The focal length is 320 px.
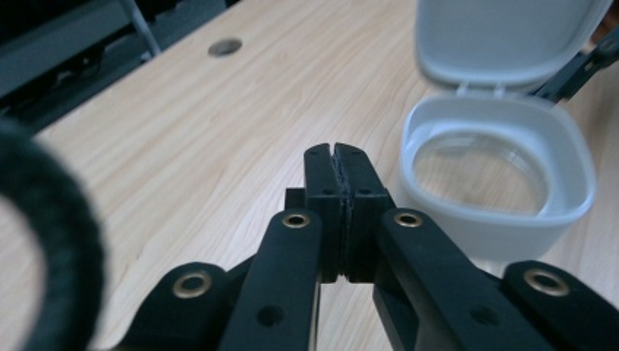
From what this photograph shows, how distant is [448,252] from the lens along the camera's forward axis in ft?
0.214

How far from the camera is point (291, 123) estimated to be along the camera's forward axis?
1.062ft

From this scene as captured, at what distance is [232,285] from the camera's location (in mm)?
64

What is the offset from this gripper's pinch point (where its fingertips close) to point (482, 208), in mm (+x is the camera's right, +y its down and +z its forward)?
(120, 22, 125)

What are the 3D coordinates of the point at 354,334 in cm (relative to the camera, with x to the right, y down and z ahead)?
(2.7, 9.7, 19.4)

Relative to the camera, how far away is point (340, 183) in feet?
0.307

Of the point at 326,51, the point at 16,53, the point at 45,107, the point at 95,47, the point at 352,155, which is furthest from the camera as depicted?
the point at 95,47

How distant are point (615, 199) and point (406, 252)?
259 millimetres

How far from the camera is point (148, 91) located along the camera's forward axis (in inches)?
15.62

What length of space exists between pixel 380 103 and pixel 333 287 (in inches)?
7.72

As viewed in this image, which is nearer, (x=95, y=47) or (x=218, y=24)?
(x=218, y=24)

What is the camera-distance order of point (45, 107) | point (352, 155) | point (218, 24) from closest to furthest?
point (352, 155) < point (218, 24) < point (45, 107)

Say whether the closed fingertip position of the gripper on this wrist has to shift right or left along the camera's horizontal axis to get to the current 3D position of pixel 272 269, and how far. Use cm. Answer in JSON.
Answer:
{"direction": "left", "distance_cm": 1.7}

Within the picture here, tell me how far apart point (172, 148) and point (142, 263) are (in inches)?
4.92

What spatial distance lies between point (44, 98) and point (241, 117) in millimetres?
1867

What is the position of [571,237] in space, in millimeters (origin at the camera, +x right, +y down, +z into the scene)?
(179, 42, 214)

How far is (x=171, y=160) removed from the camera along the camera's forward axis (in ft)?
1.026

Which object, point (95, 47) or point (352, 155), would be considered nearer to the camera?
point (352, 155)

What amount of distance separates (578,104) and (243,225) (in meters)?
0.322

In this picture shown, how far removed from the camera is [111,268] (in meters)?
0.245

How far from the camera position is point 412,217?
0.078m

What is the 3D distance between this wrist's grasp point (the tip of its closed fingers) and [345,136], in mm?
197

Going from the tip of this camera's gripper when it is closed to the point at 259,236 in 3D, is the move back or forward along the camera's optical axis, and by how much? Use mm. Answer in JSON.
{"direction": "forward", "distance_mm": 134}

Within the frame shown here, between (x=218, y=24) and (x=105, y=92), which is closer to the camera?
(x=105, y=92)

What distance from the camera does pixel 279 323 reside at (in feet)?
0.166

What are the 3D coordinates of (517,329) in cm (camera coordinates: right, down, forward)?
(3.2, 2.3, 4.8)

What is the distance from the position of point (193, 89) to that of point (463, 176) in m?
0.314
